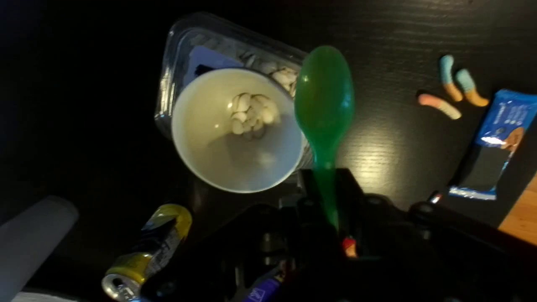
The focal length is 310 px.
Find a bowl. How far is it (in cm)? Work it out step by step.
Position in the image: (243, 166)
Edges: (218, 69), (253, 192)
Apparent span = √((253 - 218)² + (192 - 69)²) = 128 px
Physical span ≈ 11.4 cm
Depth = focal length · physical span / apparent span = 310 · 11.4 / 128 = 27.6 cm
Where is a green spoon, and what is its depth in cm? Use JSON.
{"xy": [325, 91], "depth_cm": 15.5}
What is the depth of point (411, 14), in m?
0.31
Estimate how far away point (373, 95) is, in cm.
35.8
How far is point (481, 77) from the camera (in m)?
0.33
